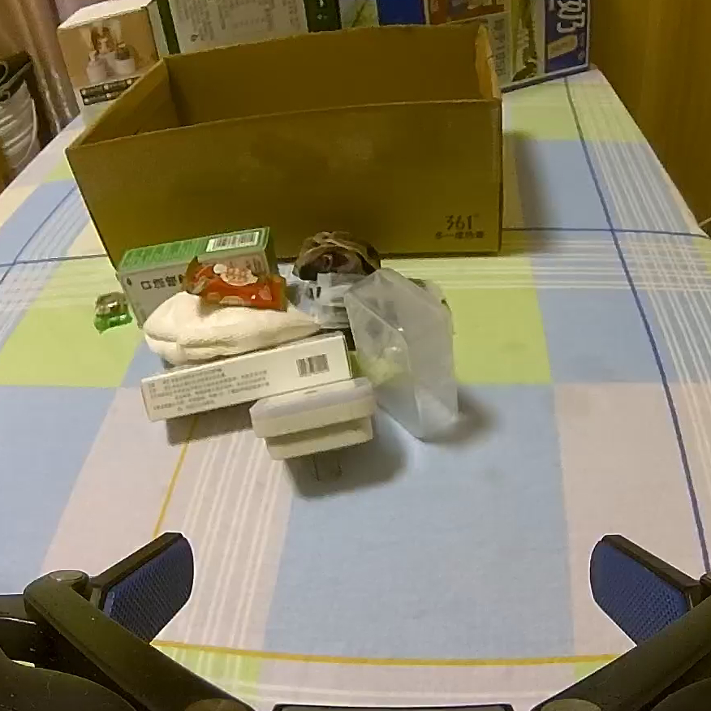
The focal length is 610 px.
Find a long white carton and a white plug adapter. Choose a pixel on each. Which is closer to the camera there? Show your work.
Long white carton: at (247, 380), depth ≈ 35.0 cm
White plug adapter: at (316, 420), depth ≈ 30.0 cm
Compare the depths: 30.0 < 35.0
Closer to the camera: white plug adapter
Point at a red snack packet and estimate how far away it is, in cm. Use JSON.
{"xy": [235, 286], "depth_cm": 37.1}
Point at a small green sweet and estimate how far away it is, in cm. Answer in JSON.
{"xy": [111, 311], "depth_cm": 44.8}
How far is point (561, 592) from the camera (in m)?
0.278
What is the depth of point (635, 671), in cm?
6.4
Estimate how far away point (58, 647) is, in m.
0.072
